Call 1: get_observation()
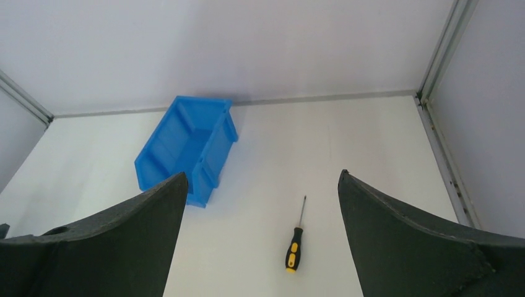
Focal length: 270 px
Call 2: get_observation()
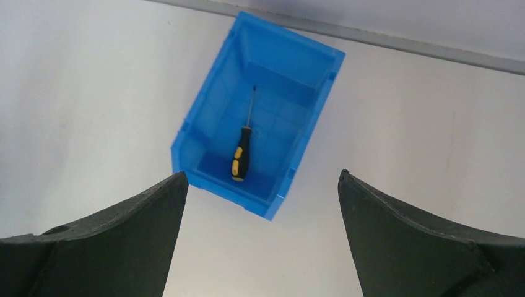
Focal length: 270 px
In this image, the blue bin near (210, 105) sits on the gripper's left.
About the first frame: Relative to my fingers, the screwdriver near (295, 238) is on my right.
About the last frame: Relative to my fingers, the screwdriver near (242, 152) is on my left.
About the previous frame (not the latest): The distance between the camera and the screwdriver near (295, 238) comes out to 19.8 inches.
